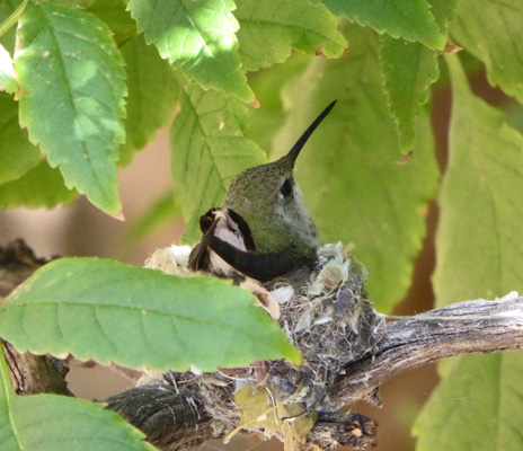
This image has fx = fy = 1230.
<question>Depth reading at the hummingbird? A rough figure will do.</question>
<answer>About 34 cm.</answer>
<question>The hummingbird at x=259, y=222 is how far from the surface at x=247, y=188? A rough figure will do.</question>
<answer>Close to 1 cm.</answer>
<question>Give me the depth of the surface at x=384, y=228. A rough figure will do.</question>
<answer>Maybe 33 cm.</answer>
<question>How far are the surface at x=462, y=365 and the surface at x=384, y=228 from each other? A rough figure will do.</question>
<answer>The distance is about 4 cm.</answer>
<question>How far off is the surface at x=503, y=385 from whoever took this picture? A rough figure will do.</question>
<answer>Depth: 32 cm.</answer>
